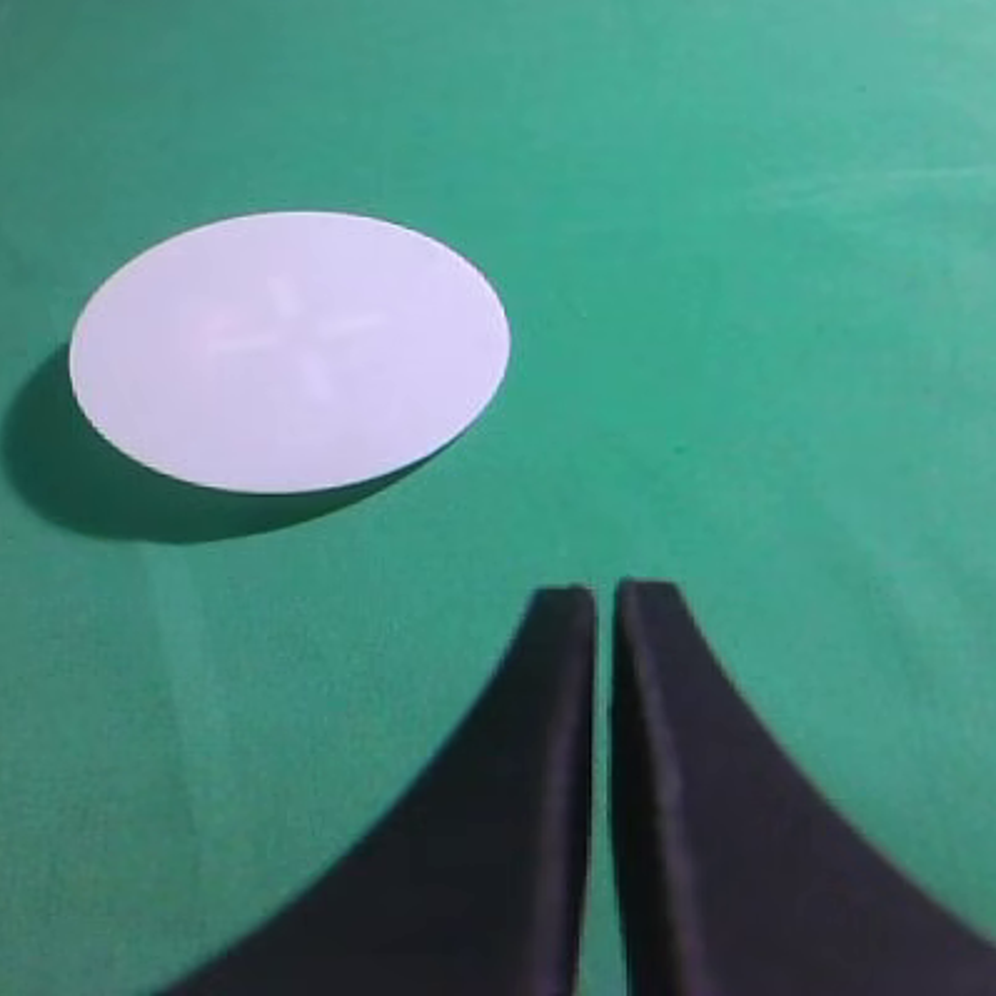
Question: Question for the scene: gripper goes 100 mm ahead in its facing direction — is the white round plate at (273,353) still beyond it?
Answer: yes

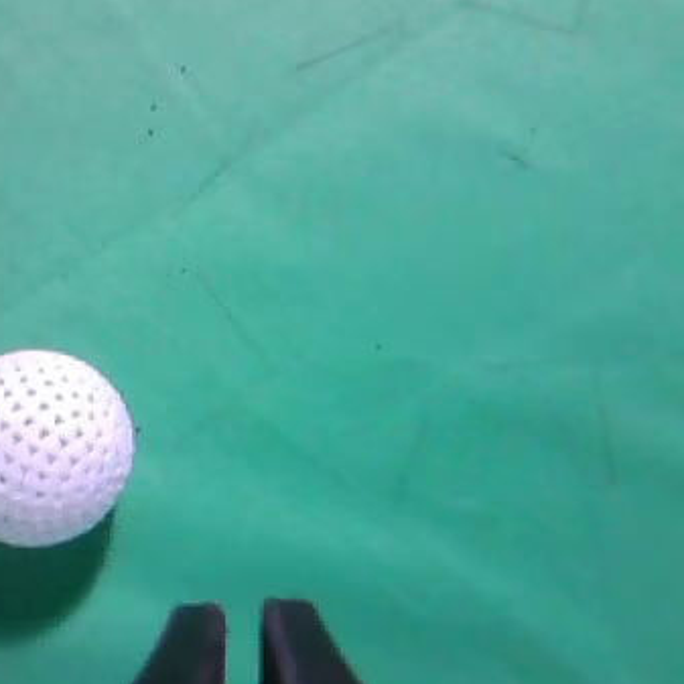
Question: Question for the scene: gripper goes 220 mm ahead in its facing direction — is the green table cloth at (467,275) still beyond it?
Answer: no

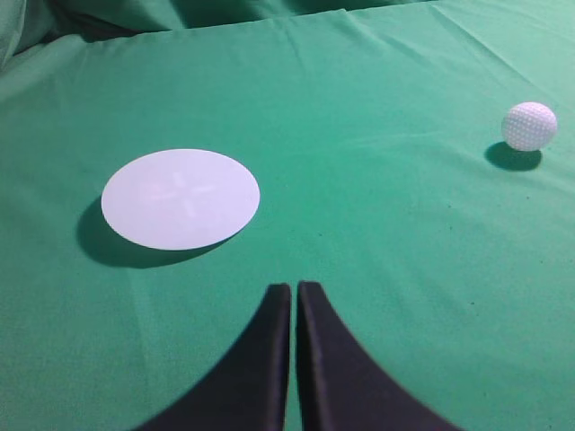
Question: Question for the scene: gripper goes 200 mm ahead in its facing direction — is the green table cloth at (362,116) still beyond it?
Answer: yes

